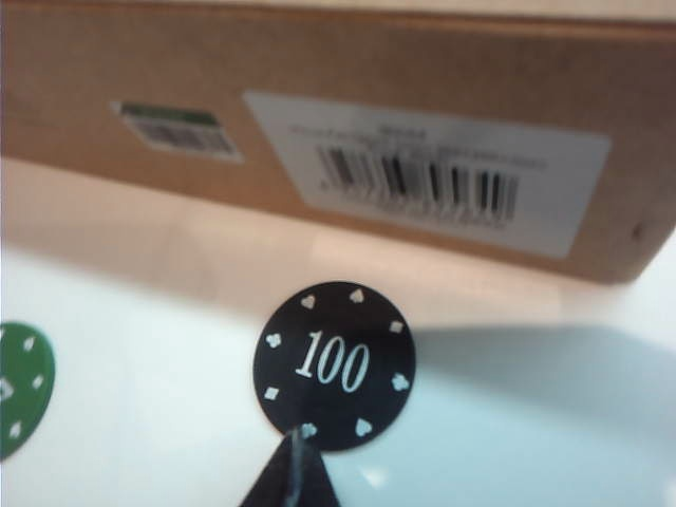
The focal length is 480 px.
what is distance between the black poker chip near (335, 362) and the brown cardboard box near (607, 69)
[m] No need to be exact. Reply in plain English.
~0.08 m
